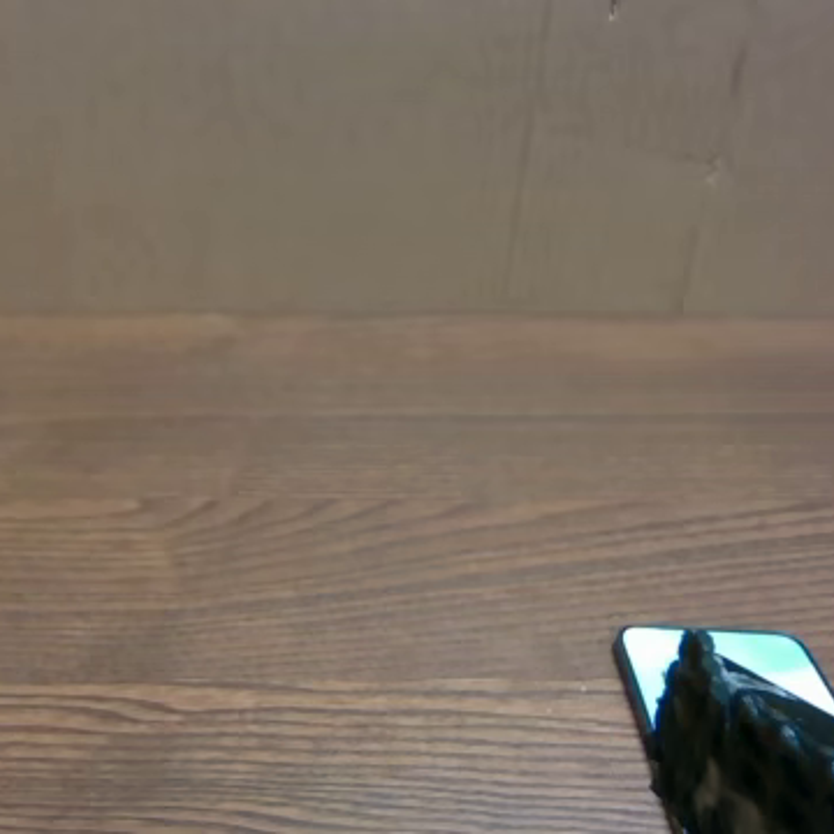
Should you shift left or right to be lined up with the phone?
right

Need depth of the phone from the camera. Report lengths in cm. Spell it out.
thirty centimetres

